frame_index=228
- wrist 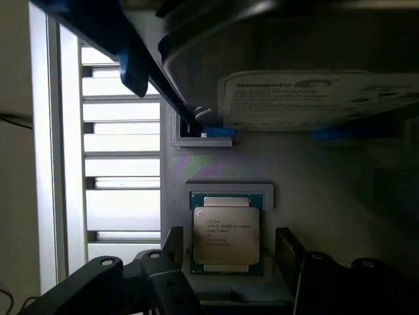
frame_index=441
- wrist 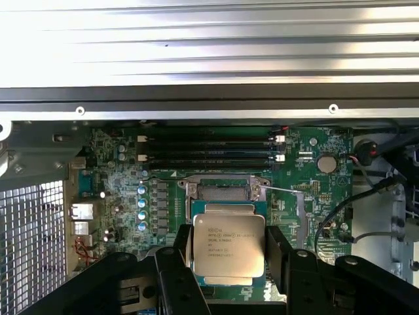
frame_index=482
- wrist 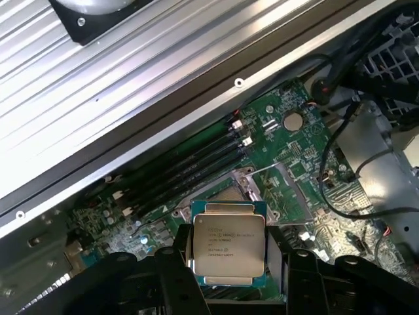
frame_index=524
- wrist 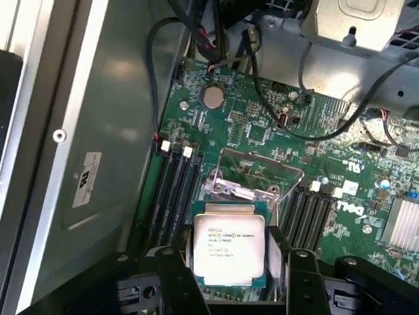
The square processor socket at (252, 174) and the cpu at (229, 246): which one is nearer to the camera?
The cpu
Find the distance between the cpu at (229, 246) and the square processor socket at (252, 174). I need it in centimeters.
11.5 centimetres
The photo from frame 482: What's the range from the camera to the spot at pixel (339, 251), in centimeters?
28.2 centimetres
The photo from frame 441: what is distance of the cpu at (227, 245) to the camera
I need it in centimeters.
13.9 centimetres
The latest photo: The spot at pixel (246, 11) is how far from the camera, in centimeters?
23.0 centimetres
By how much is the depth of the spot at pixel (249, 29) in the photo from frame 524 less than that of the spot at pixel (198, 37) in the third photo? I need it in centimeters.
10.8 centimetres
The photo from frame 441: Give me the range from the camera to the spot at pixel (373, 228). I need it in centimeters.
30.0 centimetres
